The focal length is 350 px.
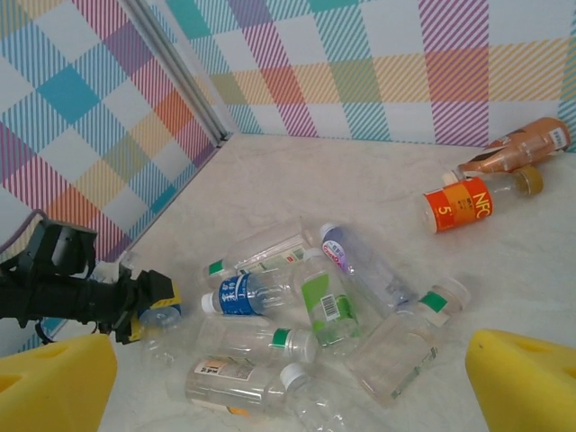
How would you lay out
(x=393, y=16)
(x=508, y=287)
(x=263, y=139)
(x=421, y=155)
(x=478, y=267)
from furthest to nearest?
(x=263, y=139) > (x=421, y=155) > (x=393, y=16) > (x=478, y=267) > (x=508, y=287)

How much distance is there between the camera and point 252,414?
1.374 ft

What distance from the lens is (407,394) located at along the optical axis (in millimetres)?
393

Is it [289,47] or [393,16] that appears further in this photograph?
[289,47]

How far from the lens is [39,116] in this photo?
2.256 ft

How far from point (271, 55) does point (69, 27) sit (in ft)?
1.33

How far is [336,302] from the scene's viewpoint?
438 mm

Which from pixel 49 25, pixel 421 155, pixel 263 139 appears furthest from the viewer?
pixel 263 139

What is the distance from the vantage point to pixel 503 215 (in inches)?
19.25

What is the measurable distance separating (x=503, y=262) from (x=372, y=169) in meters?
0.28

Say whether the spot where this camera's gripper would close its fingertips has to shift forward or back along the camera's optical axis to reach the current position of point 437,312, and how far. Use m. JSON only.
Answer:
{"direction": "forward", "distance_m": 0.301}

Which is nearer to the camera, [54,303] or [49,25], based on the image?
[54,303]

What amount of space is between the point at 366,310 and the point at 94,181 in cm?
65.8

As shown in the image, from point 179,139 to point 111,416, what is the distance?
25.78 inches

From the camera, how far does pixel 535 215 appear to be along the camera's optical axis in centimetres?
47.0

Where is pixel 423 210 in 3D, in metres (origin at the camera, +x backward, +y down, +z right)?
(-0.489, -0.010, 0.194)

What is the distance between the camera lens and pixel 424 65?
1.799 feet

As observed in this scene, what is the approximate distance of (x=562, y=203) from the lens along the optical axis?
46.6cm

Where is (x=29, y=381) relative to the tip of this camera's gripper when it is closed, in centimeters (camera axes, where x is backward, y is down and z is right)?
(2.7, -0.4, -5.0)

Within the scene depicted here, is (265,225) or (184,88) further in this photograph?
(184,88)

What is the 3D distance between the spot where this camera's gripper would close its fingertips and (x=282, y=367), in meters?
0.38

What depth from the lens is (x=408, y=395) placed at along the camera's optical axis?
392 mm

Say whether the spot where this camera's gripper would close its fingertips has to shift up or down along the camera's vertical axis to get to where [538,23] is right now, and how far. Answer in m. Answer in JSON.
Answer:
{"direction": "up", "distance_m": 0.273}

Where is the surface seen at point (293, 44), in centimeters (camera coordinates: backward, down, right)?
(-65.4, -32.1, 1.9)

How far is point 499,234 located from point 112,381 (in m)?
0.51

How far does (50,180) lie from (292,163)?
504mm

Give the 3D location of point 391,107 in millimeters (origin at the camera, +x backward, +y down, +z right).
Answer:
(-642, -200, 195)
